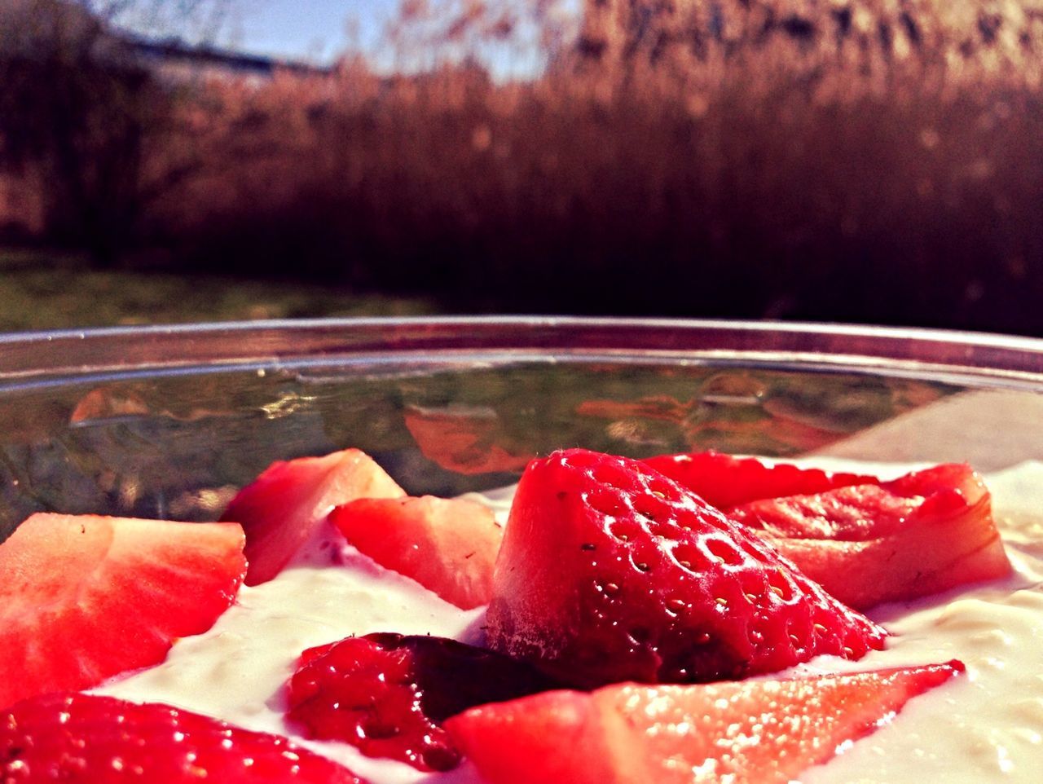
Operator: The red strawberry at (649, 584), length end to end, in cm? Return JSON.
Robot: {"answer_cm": 2.9}
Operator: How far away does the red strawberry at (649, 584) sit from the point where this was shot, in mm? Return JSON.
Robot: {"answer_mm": 123}
